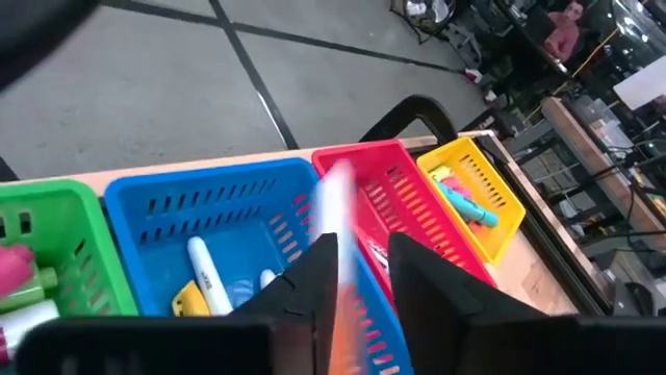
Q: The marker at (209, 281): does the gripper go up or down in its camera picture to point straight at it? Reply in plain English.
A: From the wrist cam's viewpoint, getting the tool on the marker at (209, 281) means going down.
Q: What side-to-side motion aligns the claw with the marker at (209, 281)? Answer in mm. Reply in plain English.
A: The side-to-side move that centers the gripper on the marker at (209, 281) is 78 mm to the left.
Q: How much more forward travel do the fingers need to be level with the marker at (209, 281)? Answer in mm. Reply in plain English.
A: The marker at (209, 281) lies ahead of the gripper tips, along the gripper axis, by 57 mm.
